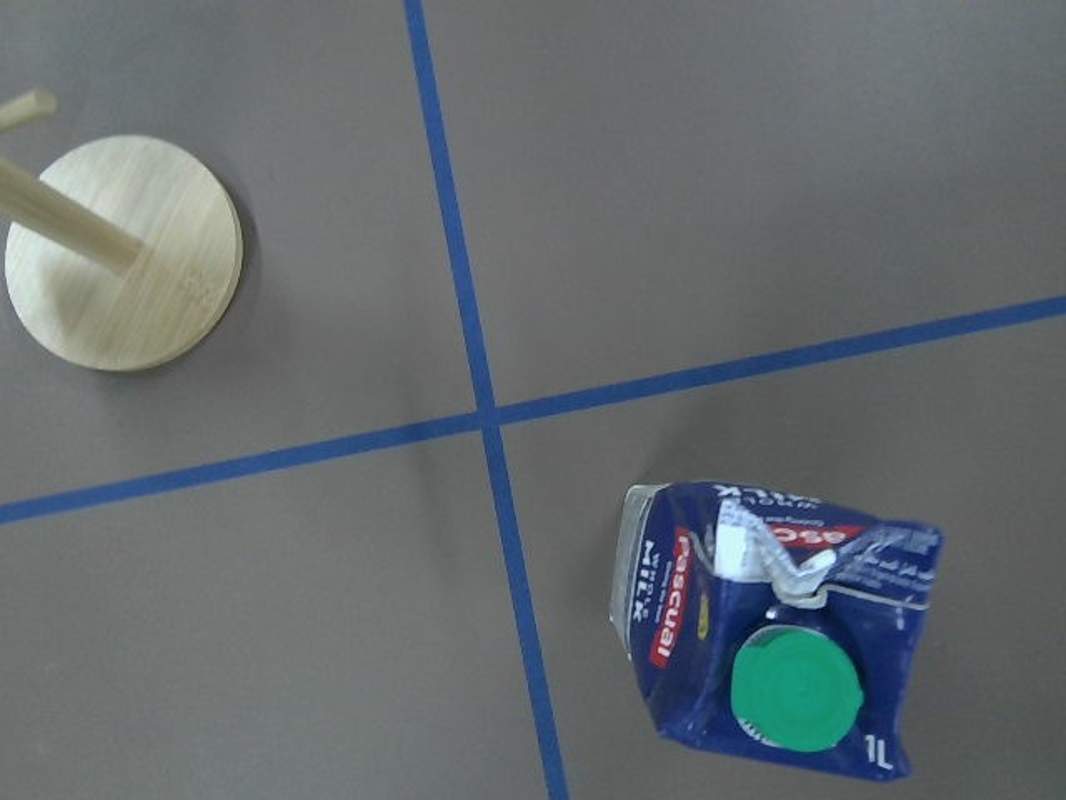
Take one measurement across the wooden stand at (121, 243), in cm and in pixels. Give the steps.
Physical size ≈ 12.9 cm
Opposite edges: (113, 137), (132, 369)
Size in the image = sqrt((132 - 113)^2 + (369 - 137)^2) = 233 px
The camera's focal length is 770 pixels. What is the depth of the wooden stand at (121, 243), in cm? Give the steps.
Distance from the camera = focal length * physical size / size in the image = 770 * 12.9 / 233 = 42.6 cm
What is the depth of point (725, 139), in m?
0.427
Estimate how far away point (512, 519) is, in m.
0.411
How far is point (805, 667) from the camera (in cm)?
20.6
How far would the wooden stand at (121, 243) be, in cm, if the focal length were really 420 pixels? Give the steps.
Distance from the camera = focal length * physical size / size in the image = 420 * 12.9 / 233 = 23.3 cm
